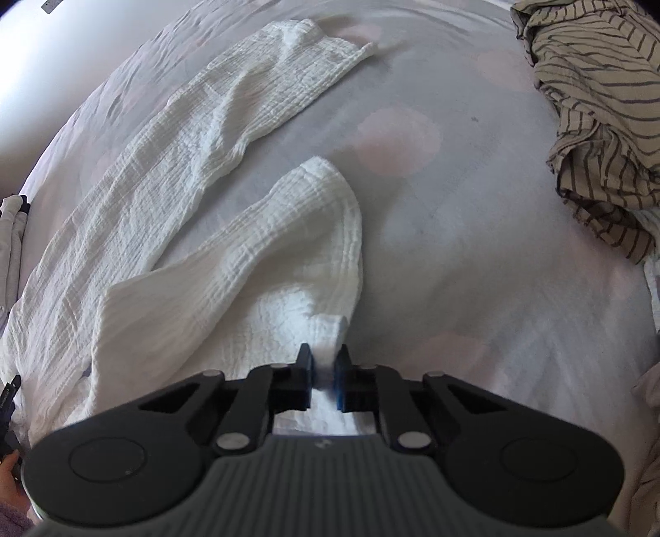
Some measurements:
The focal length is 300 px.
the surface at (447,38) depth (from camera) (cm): 24.5
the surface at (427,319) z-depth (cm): 17.5
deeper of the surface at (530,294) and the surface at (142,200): surface at (142,200)
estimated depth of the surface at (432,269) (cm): 18.3
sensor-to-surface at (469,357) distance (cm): 15.9
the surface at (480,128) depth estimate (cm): 20.2
